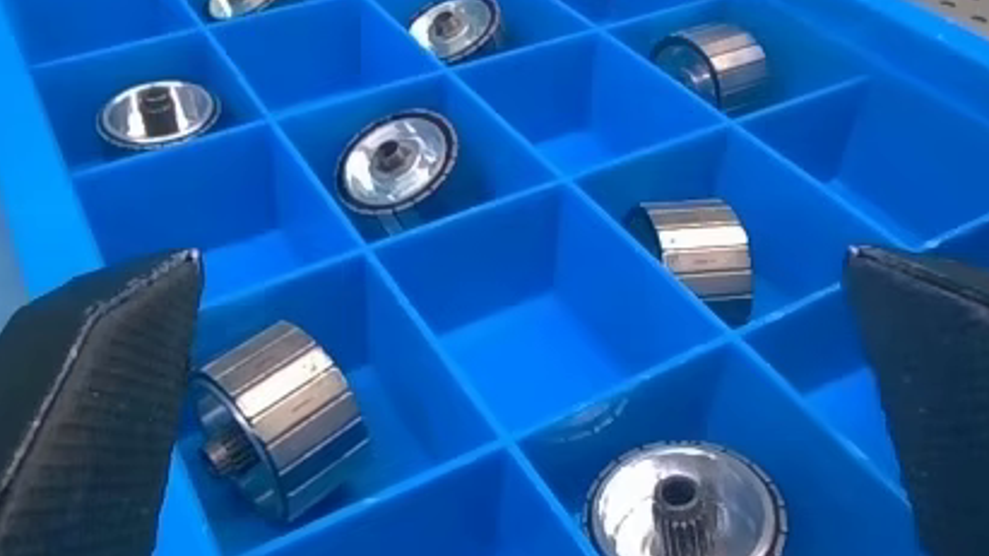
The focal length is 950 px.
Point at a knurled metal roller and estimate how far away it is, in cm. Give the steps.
Location: (715, 58)
Opposite edges: (676, 33), (764, 92)
Apparent size = sqrt((764 - 676)**2 + (92 - 33)**2) = 106 px
True size ~ 3.1 cm
Depth = focal length * true size / apparent size = 950 * 3.1 / 106 = 27.8 cm
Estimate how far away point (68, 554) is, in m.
0.07
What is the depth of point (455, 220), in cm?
21.5
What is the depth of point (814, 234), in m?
0.23
